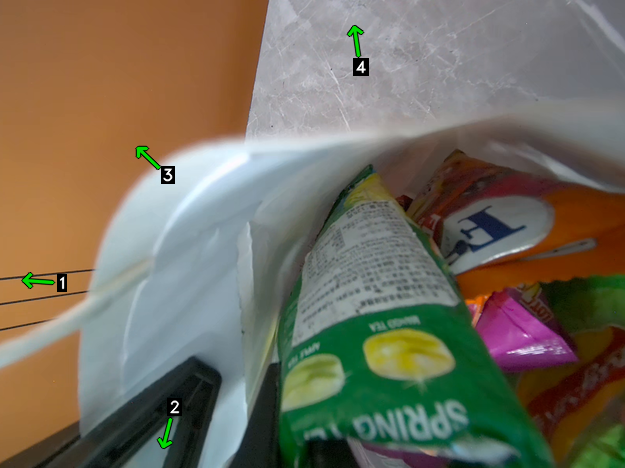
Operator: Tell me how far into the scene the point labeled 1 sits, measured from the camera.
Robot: Maybe 34.5 centimetres.
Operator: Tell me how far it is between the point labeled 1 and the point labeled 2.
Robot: About 45.0 centimetres apart.
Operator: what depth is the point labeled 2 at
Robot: 7.9 centimetres or so.
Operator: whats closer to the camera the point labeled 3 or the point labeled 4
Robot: It looks like the point labeled 4 is nearer.
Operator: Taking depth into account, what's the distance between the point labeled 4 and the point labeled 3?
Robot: Best guess: 36.1 centimetres.
